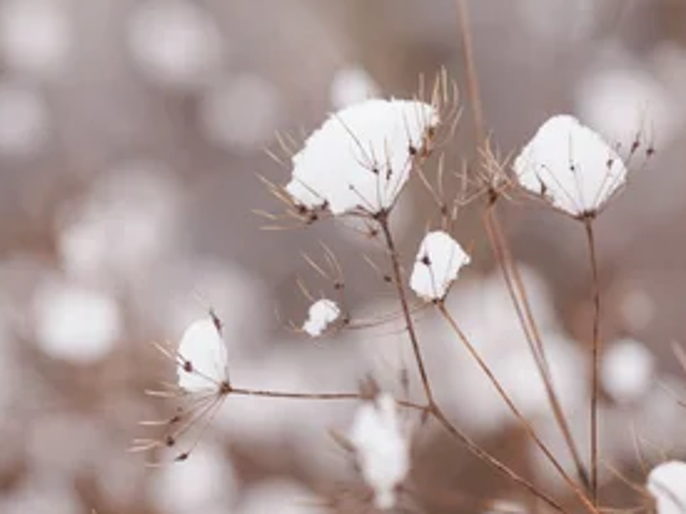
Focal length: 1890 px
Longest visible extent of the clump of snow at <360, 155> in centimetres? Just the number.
3

